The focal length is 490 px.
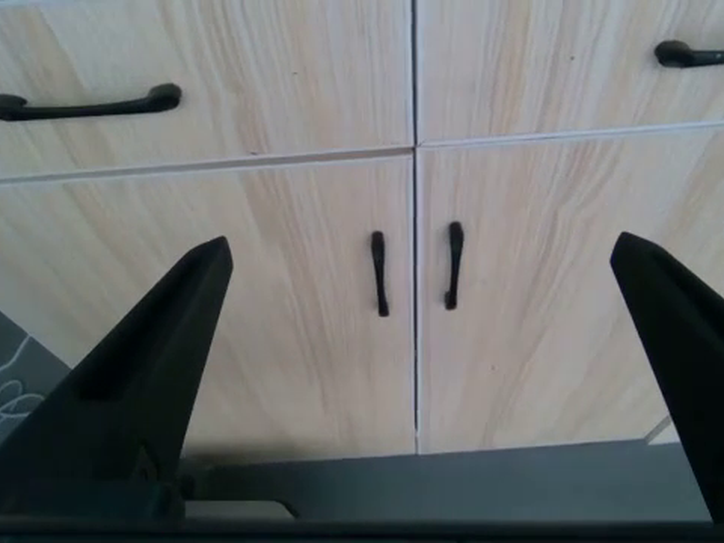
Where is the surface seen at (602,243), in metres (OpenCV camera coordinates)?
(0.251, -0.030, 0.505)

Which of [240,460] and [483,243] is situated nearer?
[483,243]

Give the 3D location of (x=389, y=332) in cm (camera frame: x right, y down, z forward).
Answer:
(3.5, 7.6, 62.5)

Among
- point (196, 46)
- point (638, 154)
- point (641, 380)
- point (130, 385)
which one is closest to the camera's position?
point (130, 385)

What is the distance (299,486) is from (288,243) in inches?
29.47

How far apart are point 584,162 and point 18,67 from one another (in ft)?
1.372

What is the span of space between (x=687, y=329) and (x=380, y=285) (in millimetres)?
427

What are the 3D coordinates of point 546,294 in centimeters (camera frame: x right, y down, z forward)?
(21.8, 2.7, 57.7)

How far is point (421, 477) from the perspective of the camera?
3.365ft

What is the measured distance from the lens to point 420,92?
347 mm

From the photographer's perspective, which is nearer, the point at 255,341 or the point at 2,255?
the point at 2,255

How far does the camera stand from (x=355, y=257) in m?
0.494

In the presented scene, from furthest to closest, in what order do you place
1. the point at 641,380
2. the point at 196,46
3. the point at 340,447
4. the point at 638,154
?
the point at 340,447 → the point at 641,380 → the point at 638,154 → the point at 196,46

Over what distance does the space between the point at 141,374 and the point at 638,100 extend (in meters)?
0.409

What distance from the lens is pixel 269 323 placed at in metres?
0.596

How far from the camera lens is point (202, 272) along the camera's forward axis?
0.107 m

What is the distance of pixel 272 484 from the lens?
1057 mm

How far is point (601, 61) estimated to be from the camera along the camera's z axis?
13.46 inches

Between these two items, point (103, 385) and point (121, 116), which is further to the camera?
point (121, 116)

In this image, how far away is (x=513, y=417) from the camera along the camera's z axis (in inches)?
36.08

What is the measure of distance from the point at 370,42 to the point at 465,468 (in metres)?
0.923

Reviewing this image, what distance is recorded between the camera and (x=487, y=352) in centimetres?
68.7

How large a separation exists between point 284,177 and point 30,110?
0.563 feet
